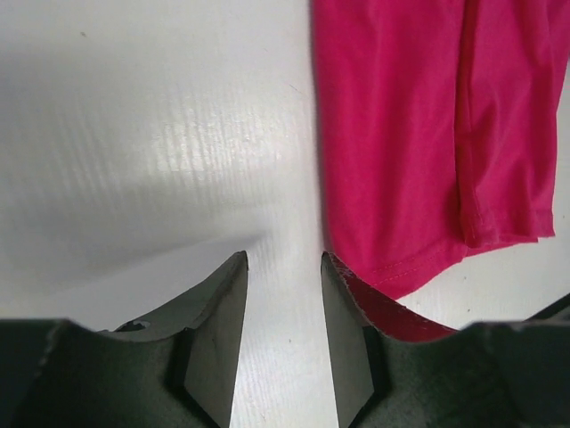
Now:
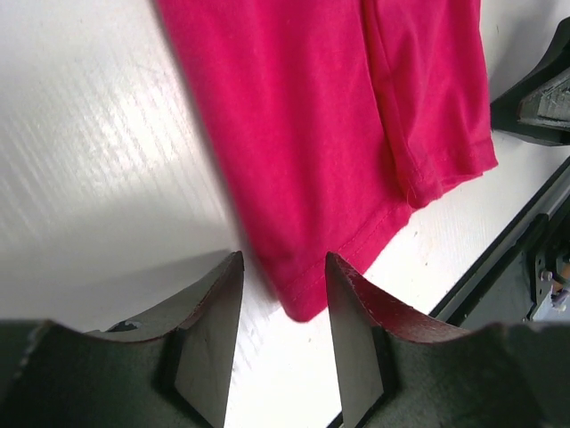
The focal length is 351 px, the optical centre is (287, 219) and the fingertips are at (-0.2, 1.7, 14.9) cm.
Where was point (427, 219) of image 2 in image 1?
[478, 269]
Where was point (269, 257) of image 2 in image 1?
[343, 252]
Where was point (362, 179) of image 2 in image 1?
[430, 212]
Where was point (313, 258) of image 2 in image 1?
[377, 264]
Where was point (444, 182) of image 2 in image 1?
[501, 238]
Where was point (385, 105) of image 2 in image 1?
[461, 156]
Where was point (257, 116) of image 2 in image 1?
[362, 140]
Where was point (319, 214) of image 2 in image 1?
[390, 229]
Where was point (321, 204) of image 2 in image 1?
[393, 221]
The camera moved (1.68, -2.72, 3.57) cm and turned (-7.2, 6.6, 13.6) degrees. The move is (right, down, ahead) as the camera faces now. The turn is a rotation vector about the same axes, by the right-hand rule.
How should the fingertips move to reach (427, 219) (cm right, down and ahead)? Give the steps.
Match in image 1: (478, 269)
Lens distortion: small
With the camera's turn undone = (478, 269) rotated by (7.2, -6.6, -13.6) degrees = (429, 184)
Shift in y = 184 − 219 = -35 px
Pixels from centre = 184 − 219 = -35 px
Depth = (focal length × move down − pixels from centre × move ahead) ÷ shift = (351 × (-2.72) − (-35) × 3.57) ÷ (-35) = (-954.72 − (-124.95)) ÷ (-35) = -829.77 ÷ (-35) = 23.7 cm
Right of the camera = (x − centre x) × depth ÷ focal length = (427 − 287) × 23.7 ÷ 351 = 9.5 cm
Down from the camera = (y − centre y) × depth ÷ focal length = (219 − 219) × 23.7 ÷ 351 = 0.0 cm
From the fingertips = (right, down, depth) − fingertips = (9.5, 0.0, 23.7) − (-0.2, 1.7, 14.9) = (9.7, -1.7, 8.8) cm
Between the fingers? no
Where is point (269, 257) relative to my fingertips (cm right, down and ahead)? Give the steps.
Match in image 1: (343, 252)
Lens distortion: small
With the camera's turn undone = (343, 252) rotated by (7.2, -6.6, -13.6) degrees = (303, 199)
Shift in y = 199 − 257 = -58 px
Pixels from centre = 199 − 219 = -20 px
Depth = (focal length × move down − pixels from centre × move ahead) ÷ shift = (351 × (-2.72) − (-20) × 3.57) ÷ (-58) = (-954.72 − (-71.4)) ÷ (-58) = -883.32 ÷ (-58) = 15.2 cm
Right of the camera = (x − centre x) × depth ÷ focal length = (269 − 287) × 15.2 ÷ 351 = -0.8 cm
Down from the camera = (y − centre y) × depth ÷ focal length = (257 − 219) × 15.2 ÷ 351 = 1.6 cm
From the fingertips = (right, down, depth) − fingertips = (-0.8, 1.6, 15.2) − (-0.2, 1.7, 14.9) = (-0.6, -0.1, 0.3) cm
Between the fingers? yes
